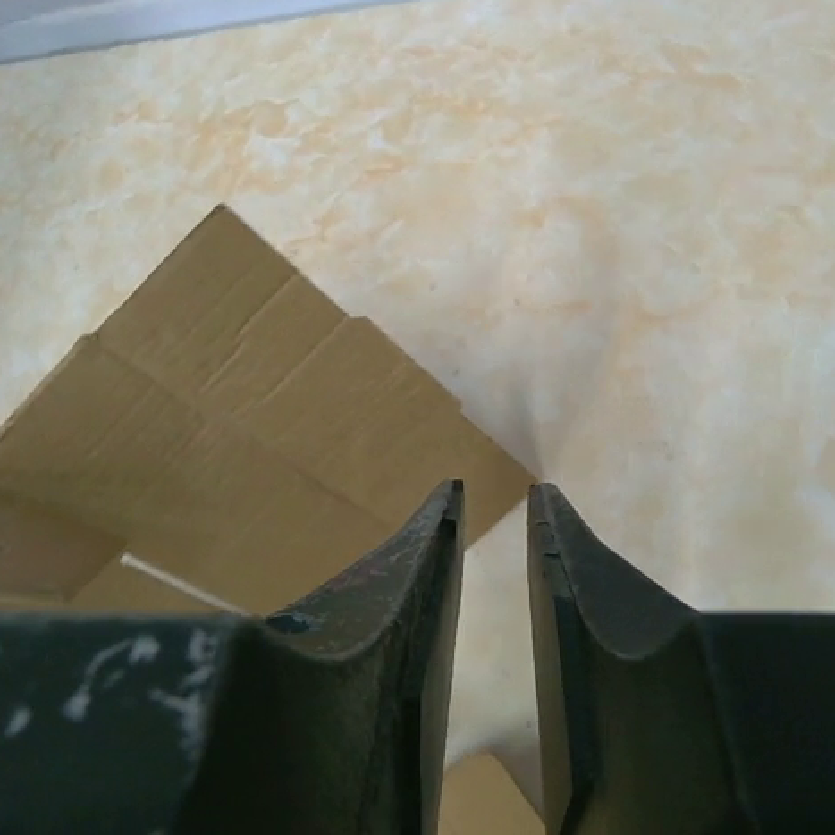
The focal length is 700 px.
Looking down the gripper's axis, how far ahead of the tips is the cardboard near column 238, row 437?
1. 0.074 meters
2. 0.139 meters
1.
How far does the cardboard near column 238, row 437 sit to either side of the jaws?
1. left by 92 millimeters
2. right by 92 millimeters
1.
